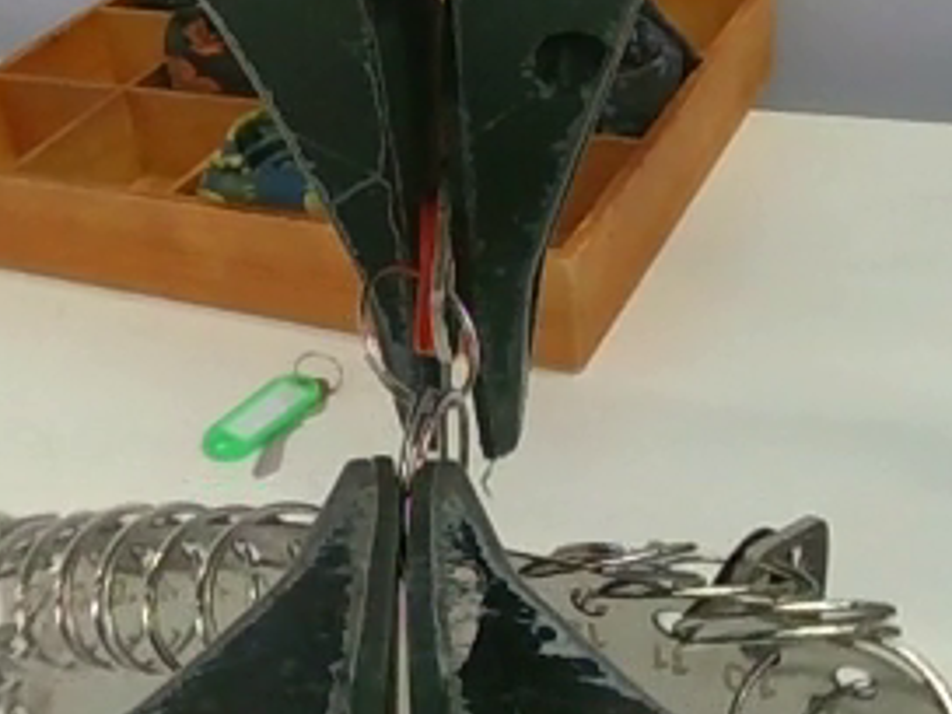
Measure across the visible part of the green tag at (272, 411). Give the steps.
True span ≈ 5.0 cm
Endpoints: (211, 456), (319, 378)
Span in the image = √((319 − 211)² + (456 − 378)²) = 133 px
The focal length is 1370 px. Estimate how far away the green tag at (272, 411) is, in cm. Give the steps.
Depth = focal length × true span ÷ span in the image = 1370 × 5.0 ÷ 133 = 51.5 cm
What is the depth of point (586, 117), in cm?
14.7
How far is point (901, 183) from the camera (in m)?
0.577
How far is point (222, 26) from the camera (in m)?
0.139
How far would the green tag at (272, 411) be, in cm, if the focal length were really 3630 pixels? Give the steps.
Depth = focal length × true span ÷ span in the image = 3630 × 5.0 ÷ 133 = 136.5 cm
